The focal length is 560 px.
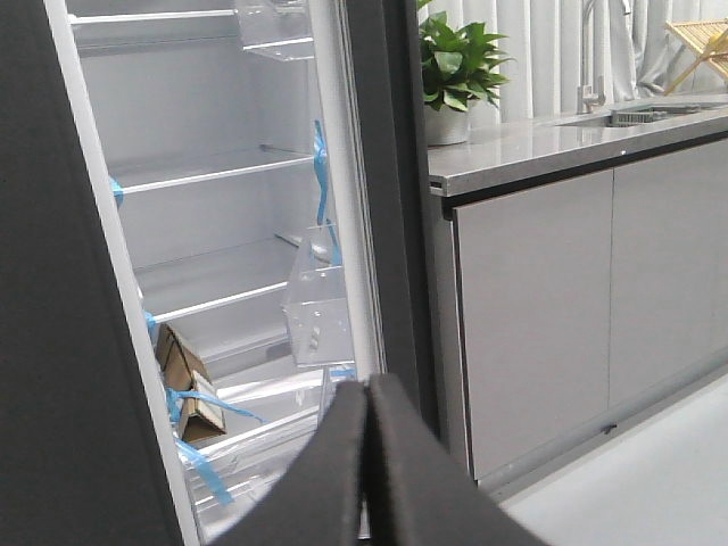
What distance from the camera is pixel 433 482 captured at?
0.075 metres

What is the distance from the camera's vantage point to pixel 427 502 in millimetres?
70

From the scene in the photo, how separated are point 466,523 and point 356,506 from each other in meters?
0.014

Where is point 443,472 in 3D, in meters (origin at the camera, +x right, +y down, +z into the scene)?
(0.010, 0.029, 0.078)

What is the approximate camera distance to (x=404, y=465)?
0.260 feet

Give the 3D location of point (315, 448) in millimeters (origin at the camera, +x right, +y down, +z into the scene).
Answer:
(-8, 29, 85)

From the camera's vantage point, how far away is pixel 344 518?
0.068 metres

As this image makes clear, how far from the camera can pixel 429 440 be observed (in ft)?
0.286

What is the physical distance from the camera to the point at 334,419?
0.094m

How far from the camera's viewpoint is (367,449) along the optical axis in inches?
3.63

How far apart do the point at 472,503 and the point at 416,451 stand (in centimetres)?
1.5

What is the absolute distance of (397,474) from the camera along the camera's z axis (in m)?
0.077

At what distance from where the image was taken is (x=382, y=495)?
3.09 inches

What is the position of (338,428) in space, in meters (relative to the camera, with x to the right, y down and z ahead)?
(-0.005, 0.027, 0.090)
